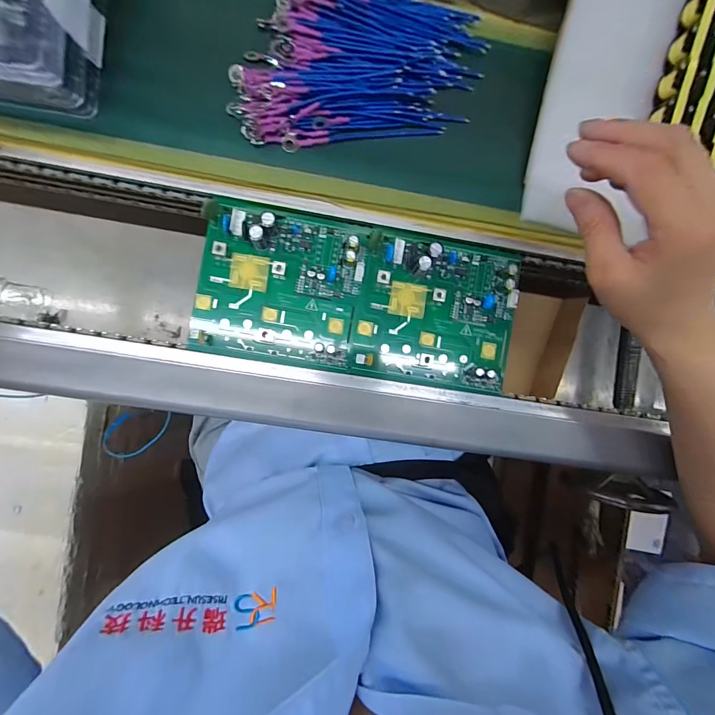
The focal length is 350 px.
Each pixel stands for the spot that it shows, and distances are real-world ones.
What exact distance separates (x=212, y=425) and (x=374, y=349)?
28.7 cm

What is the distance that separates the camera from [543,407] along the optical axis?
29.3 cm

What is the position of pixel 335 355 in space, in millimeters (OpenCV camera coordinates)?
(-18, -2, 286)

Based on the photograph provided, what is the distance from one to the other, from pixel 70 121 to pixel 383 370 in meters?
0.296

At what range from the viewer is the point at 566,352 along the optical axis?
1.227ft

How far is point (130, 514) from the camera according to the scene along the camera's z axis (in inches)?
23.33

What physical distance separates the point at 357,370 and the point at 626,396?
0.306 meters

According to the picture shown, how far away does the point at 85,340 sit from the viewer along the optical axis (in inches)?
10.65

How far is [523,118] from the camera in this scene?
11.75 inches

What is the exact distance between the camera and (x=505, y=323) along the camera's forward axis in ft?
0.972

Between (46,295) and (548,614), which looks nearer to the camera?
(548,614)

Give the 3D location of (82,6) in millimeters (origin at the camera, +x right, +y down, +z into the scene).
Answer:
(-173, -221, 220)

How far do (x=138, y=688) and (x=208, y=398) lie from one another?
16.2cm

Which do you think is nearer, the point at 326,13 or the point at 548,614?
the point at 548,614

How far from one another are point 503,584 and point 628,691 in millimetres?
72

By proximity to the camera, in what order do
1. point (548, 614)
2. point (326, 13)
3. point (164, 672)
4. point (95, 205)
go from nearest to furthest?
point (164, 672) → point (548, 614) → point (326, 13) → point (95, 205)

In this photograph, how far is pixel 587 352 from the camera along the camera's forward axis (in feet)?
1.381

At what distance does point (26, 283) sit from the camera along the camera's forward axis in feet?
1.219

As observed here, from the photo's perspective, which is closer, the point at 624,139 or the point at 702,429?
the point at 624,139

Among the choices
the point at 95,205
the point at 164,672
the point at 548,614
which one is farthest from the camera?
the point at 95,205

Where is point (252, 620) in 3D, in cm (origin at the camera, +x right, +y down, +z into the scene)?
(-5.6, 14.1, 18.7)

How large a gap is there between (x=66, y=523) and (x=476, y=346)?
1.932ft

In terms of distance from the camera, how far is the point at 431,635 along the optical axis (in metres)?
0.169
